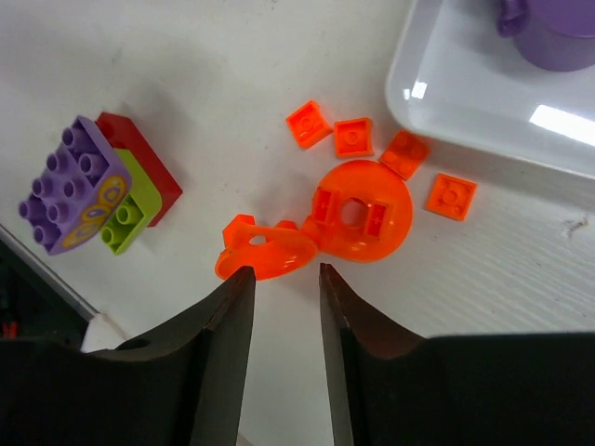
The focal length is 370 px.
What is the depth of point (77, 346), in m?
0.252
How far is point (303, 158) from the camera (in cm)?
17.9
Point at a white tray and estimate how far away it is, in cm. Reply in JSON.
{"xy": [461, 87], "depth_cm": 14.7}
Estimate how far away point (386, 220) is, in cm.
15.2
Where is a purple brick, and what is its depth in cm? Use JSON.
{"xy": [84, 183], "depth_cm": 16.2}
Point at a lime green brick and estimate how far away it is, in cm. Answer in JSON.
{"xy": [137, 209], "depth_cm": 17.7}
